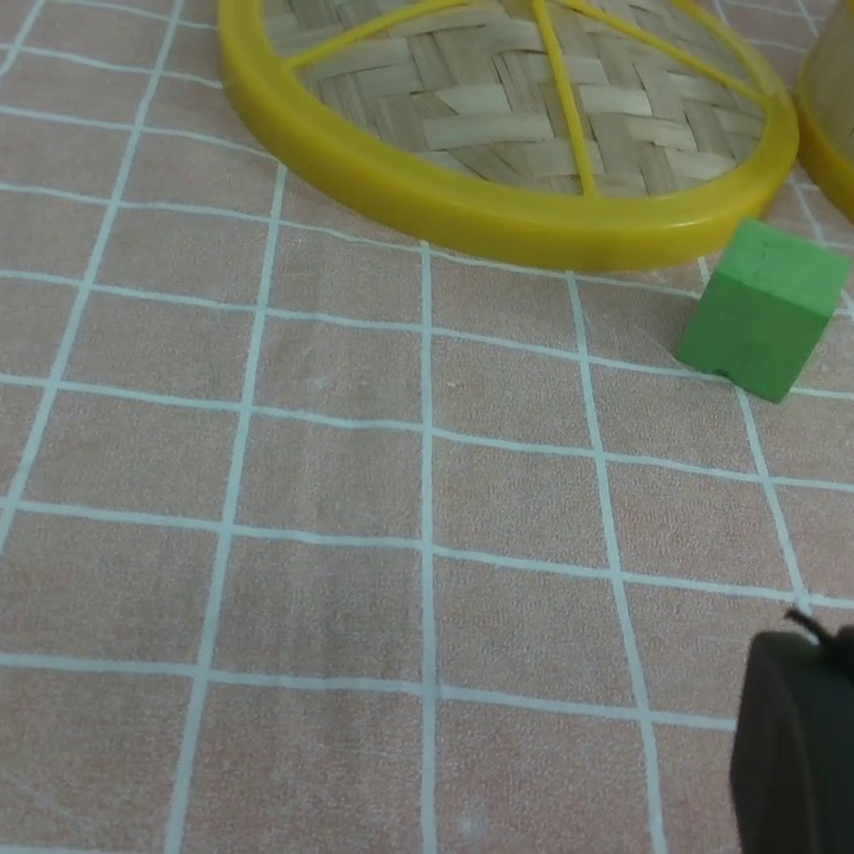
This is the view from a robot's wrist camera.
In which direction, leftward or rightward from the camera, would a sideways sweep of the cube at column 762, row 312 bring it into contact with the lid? leftward
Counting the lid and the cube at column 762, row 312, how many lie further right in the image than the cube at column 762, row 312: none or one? none
